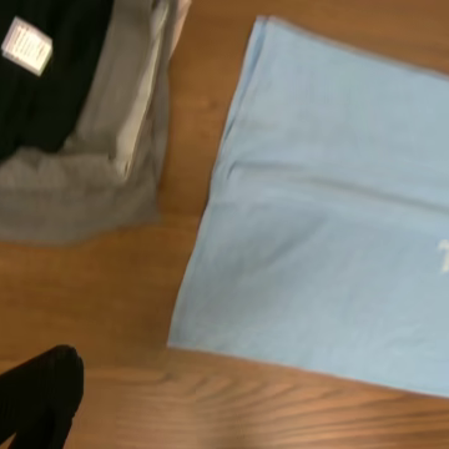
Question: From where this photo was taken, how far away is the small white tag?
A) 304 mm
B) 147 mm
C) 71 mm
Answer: A

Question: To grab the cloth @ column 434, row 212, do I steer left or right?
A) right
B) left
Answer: A

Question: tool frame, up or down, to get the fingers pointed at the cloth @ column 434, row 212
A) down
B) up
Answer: A

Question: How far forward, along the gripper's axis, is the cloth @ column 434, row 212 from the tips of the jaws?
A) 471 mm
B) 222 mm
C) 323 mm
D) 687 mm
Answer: C

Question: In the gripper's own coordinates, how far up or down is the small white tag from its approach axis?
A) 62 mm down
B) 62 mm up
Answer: B

